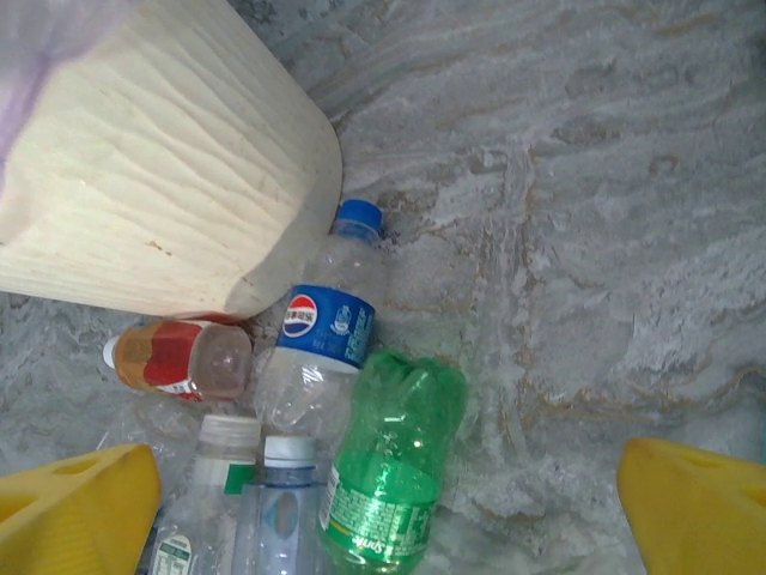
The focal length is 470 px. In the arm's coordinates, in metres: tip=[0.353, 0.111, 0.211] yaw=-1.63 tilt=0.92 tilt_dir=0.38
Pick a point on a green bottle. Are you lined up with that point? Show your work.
Green bottle: pixel (389, 473)
Where the gripper would land if it went straight down: (562, 460)
Gap right in the picture ≈ -0.074 m
Gap up in the picture ≈ -0.004 m
Picture right, in the arm's axes = (cos(yaw), sin(yaw)) = (cos(-1.63), sin(-1.63)) = (-0.059, -0.998)
Picture up, in the arm's axes = (-sin(yaw), cos(yaw)) = (0.998, -0.059)
Move = gap right × picture right + gap up × picture up = -0.074 × (-0.059, -0.998) + (-0.004) × (0.998, -0.059) = (0.000, 0.074) m
New position = tip + move = (0.353, 0.111) + (0.000, 0.074) = (0.353, 0.185) m
Distance to move = √(0.000² + 0.074²) = 0.074 m
Lined up (within 0.02 m)? 0.074 ≥ 0.02, so no
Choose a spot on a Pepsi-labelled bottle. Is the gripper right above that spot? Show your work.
Pepsi-labelled bottle: pixel (321, 342)
Where the gripper would land if it went straight down: (562, 460)
Gap right in the picture ≈ -0.116 m
Gap up in the picture ≈ 0.069 m
Picture right, in the arm's axes = (cos(yaw), sin(yaw)) = (cos(-1.63), sin(-1.63)) = (-0.059, -0.998)
Picture up, in the arm's axes = (-sin(yaw), cos(yaw)) = (0.998, -0.059)
Move = gap right × picture right + gap up × picture up = -0.116 × (-0.059, -0.998) + 0.069 × (0.998, -0.059) = (0.076, 0.112) m
New position = tip + move = (0.353, 0.111) + (0.076, 0.112) = (0.429, 0.223) m
Distance to move = √(0.076² + 0.112²) = 0.135 m
Lined up (within 0.02 m)? 0.135 ≥ 0.02, so no
